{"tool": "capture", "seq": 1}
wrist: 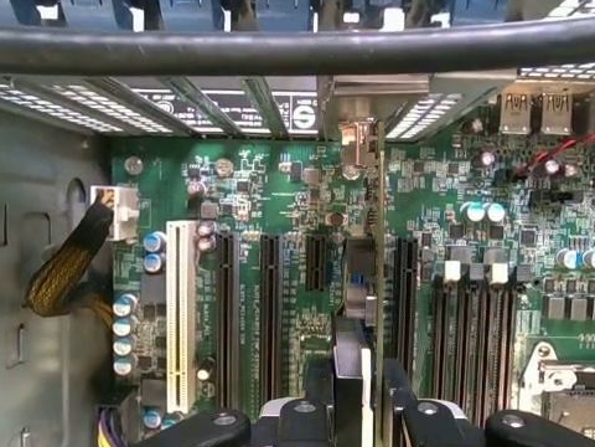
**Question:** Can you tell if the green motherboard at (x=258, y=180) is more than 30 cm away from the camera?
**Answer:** no

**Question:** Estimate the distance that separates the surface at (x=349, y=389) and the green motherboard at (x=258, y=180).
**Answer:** About 12.0 cm.

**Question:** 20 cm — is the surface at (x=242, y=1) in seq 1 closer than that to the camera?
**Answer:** yes

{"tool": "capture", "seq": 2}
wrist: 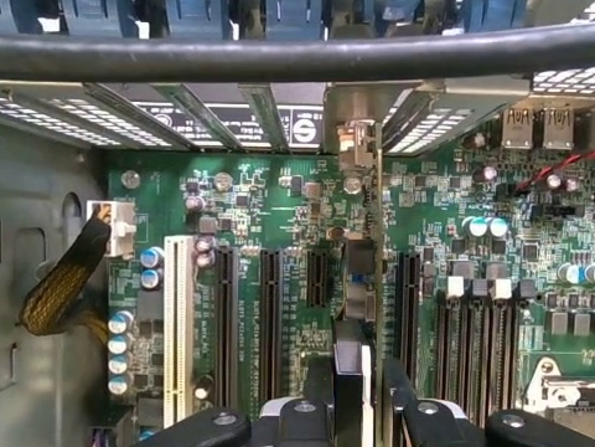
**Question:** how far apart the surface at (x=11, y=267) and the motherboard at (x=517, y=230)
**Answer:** Around 20.5 cm, point to point.

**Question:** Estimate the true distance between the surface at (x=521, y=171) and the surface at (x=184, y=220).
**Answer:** About 15.5 cm.

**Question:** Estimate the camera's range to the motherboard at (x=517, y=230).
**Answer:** The depth is 21.9 cm.

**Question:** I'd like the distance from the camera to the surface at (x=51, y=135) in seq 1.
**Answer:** About 19.3 cm from the camera.

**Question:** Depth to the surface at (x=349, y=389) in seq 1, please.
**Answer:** It's roughly 13.2 cm from the lens.

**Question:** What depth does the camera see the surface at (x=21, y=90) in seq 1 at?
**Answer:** Its depth is about 13.3 cm.

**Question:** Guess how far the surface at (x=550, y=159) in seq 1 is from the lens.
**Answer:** The camera is 21.8 cm from the surface at (x=550, y=159) in seq 1.

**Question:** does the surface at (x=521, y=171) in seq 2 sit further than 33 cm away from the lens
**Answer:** no

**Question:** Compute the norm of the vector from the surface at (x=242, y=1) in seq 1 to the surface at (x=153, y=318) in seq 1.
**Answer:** It comes to 16.0 cm.

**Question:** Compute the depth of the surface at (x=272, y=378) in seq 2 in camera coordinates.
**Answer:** About 21.9 cm from the camera.

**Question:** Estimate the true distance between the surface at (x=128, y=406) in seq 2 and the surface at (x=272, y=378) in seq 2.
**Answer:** My estimate is 6.7 cm.

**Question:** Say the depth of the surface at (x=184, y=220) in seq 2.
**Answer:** 22.4 cm from the camera.

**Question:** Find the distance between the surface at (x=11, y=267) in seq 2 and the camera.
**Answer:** Depth: 16.7 cm.

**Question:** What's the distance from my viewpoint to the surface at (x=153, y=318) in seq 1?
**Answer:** I'd say 22.9 cm.

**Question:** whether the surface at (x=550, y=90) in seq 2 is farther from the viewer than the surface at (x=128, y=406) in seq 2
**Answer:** no

